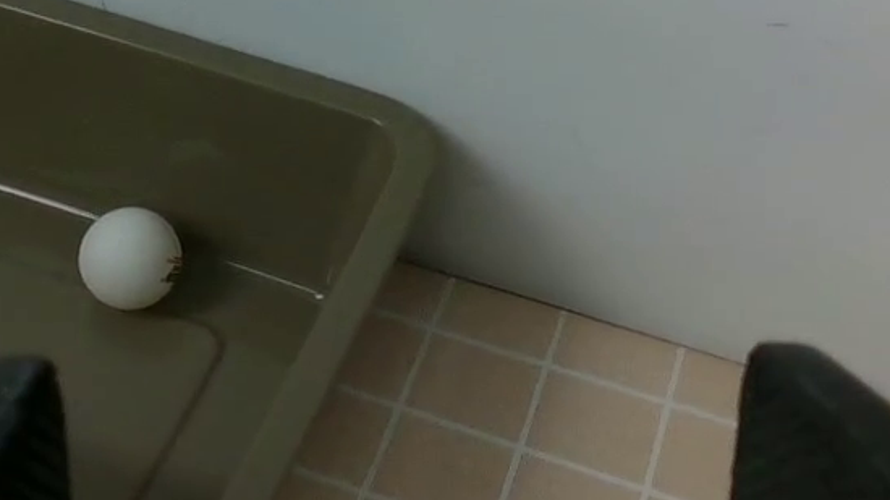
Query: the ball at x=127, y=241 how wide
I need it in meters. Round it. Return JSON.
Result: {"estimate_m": 0.04}
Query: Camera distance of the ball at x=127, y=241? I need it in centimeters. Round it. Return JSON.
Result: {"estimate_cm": 57}
